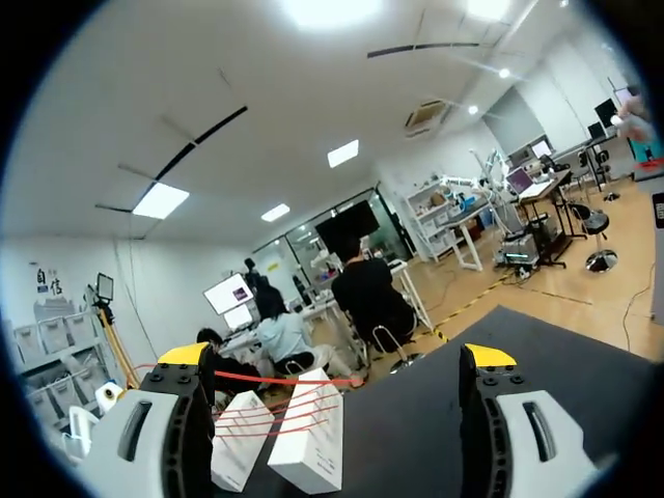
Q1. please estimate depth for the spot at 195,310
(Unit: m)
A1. 2.86 m

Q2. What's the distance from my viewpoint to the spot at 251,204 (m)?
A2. 3.74 m

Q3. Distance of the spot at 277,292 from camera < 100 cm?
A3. Nope

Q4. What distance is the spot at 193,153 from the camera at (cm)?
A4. 170 cm

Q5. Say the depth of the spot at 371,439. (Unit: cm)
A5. 29 cm

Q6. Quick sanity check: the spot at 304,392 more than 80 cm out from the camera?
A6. Nope

